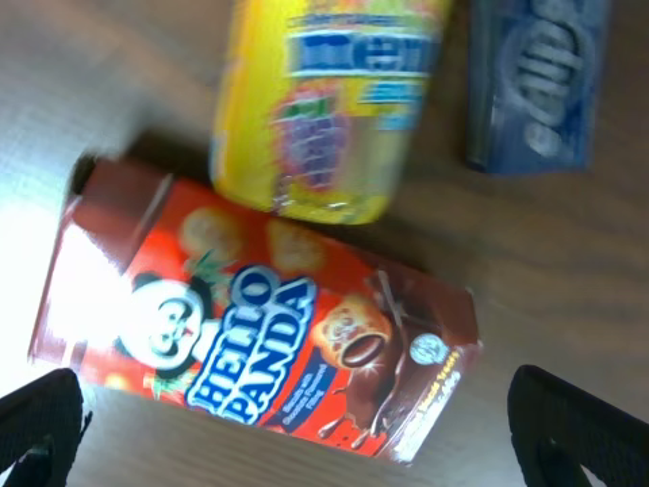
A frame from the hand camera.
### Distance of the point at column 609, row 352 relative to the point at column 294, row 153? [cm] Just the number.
19.5

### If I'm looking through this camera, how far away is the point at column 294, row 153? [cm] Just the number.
11.7

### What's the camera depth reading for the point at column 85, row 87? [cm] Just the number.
14.8

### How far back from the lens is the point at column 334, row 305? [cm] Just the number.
14.2

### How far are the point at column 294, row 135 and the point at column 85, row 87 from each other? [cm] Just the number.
8.7

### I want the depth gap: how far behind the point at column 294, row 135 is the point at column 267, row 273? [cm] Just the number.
2.1

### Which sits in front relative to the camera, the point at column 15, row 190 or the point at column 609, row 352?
point at column 15, row 190

